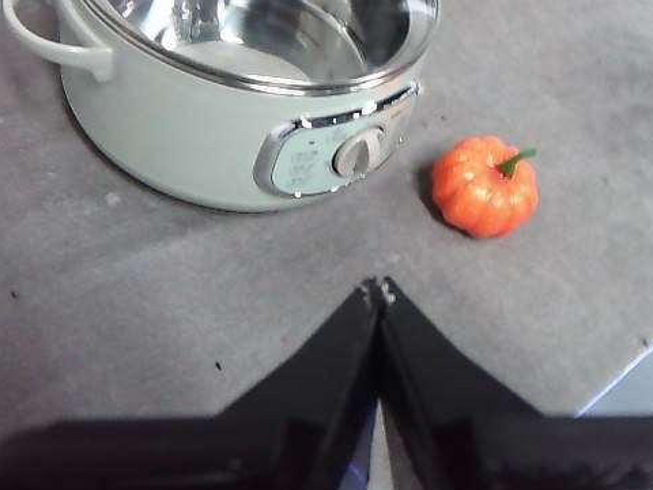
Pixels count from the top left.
Input: Is a rightward move in the image the correct choice for getting from the orange pumpkin to the knob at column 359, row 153?
Output: No.
Input: Which direction, right or left, is a sideways-moving arm going if it passes over the orange pumpkin before the knob?
Output: Left.
